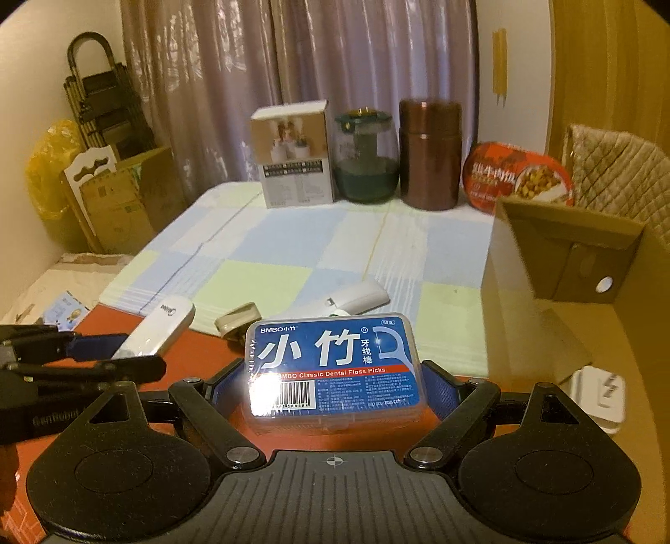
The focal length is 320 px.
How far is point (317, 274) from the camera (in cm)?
41.6
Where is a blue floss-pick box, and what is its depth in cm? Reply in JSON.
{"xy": [333, 368], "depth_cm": 12.3}
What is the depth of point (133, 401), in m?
0.069
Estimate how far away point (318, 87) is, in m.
1.175
